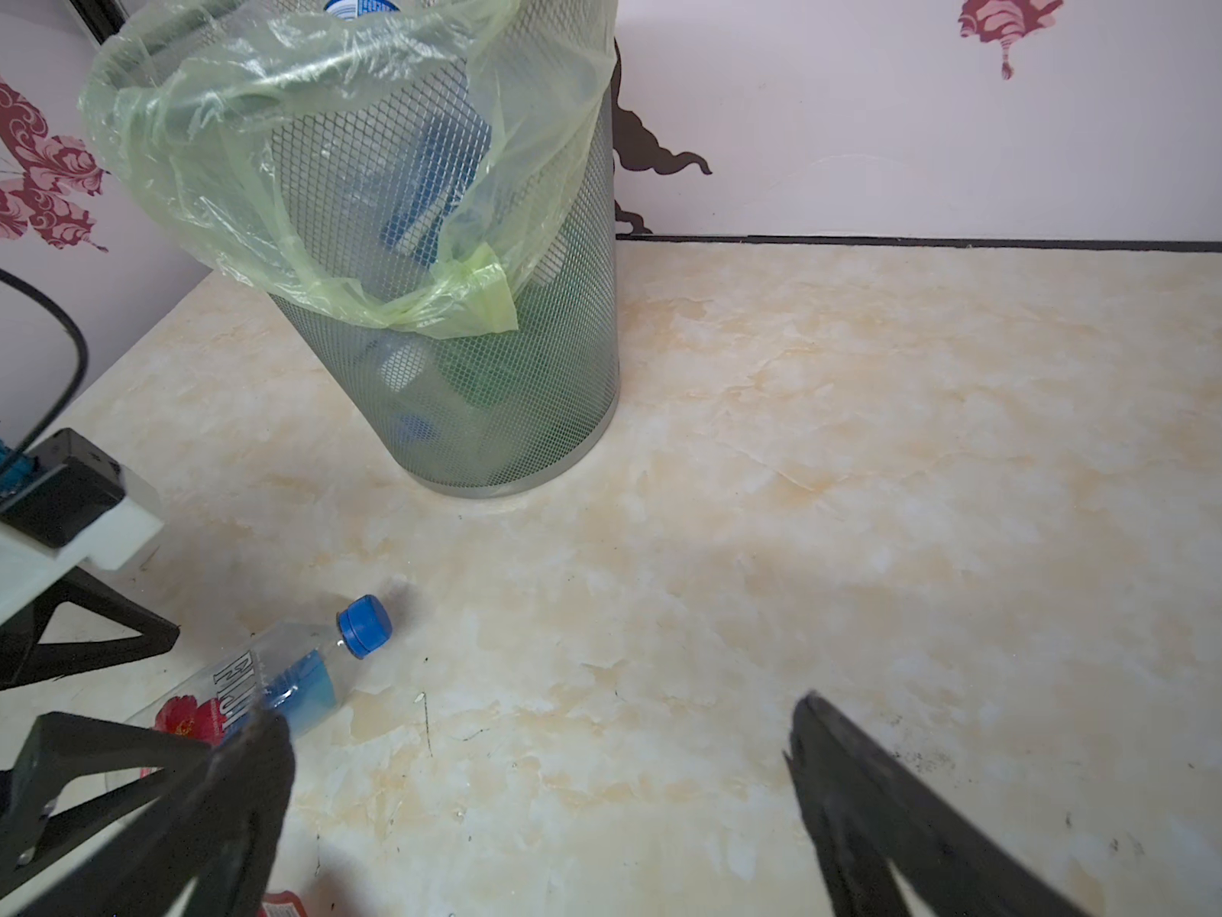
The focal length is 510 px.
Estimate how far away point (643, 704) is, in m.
0.291
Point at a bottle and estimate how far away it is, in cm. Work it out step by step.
Position in the image: (293, 673)
Edge pixels: (245, 646), (299, 734)
Span in the image = √((299 - 245)² + (734 - 646)²) = 103 px
Real span ≈ 5.9 cm
Depth = focal length × real span / span in the image = 510 × 5.9 / 103 = 29.2 cm
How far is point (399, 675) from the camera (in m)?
0.331
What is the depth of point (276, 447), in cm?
48.6
